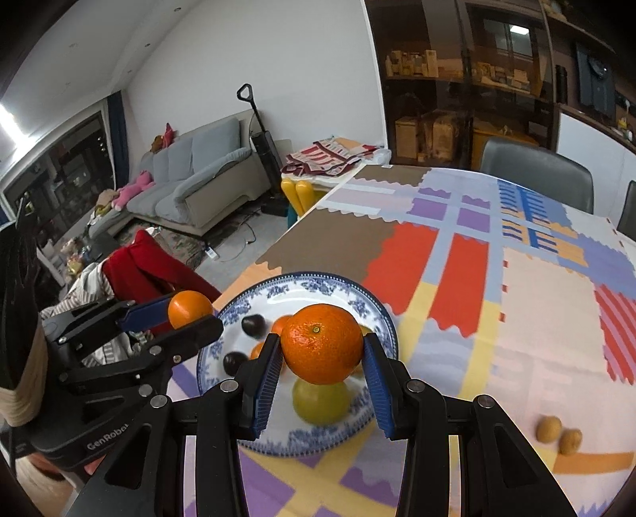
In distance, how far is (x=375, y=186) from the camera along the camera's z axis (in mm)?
499

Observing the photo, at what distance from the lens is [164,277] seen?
0.414m

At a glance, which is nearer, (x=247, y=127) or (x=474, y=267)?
(x=474, y=267)

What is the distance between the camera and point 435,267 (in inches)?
11.90

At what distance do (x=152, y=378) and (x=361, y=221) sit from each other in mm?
380

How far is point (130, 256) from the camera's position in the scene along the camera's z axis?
1.268 ft

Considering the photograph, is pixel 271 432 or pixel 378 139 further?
pixel 378 139

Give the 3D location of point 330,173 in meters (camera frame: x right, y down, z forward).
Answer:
(0.041, -0.525, 1.199)

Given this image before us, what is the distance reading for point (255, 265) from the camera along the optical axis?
366mm

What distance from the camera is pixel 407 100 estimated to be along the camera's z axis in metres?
0.956

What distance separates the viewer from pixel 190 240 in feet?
6.631

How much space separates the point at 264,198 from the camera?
2164 mm

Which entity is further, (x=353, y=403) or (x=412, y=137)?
(x=412, y=137)

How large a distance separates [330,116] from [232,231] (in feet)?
3.925

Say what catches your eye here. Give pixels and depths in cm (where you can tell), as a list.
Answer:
- patchwork tablecloth (537, 318)
- green fruit (320, 402): 16.9 cm
- plate (382, 318): 24.8 cm

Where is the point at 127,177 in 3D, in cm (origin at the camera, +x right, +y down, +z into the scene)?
(-349.4, -173.1, 310.7)

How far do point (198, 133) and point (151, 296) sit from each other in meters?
2.402

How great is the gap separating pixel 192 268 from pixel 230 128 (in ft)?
4.052
